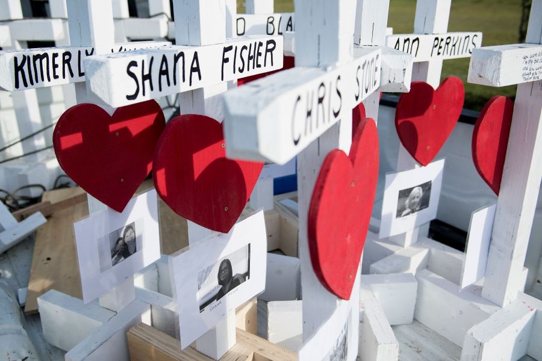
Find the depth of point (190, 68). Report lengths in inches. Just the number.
56

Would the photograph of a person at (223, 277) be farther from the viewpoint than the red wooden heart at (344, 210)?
Yes

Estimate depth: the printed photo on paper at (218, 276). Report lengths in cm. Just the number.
161

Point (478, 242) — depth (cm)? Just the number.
199

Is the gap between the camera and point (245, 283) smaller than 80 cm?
No

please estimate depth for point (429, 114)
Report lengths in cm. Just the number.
212

